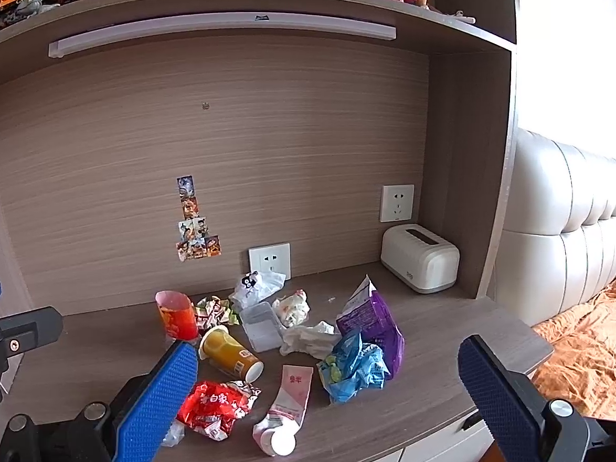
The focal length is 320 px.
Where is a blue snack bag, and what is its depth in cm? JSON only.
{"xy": [352, 367], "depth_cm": 38.1}
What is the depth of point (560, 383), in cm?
67.2
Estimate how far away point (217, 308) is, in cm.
50.5
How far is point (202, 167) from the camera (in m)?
0.530
